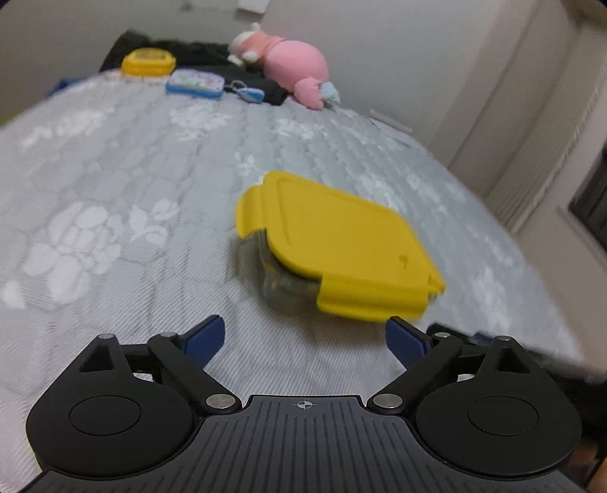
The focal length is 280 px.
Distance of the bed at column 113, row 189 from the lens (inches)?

10.4 in

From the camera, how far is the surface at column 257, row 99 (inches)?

27.3 in

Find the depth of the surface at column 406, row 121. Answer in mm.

1333 mm

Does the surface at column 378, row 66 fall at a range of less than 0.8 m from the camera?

no

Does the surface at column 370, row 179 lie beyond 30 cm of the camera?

yes

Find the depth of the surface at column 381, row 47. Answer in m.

1.062 m

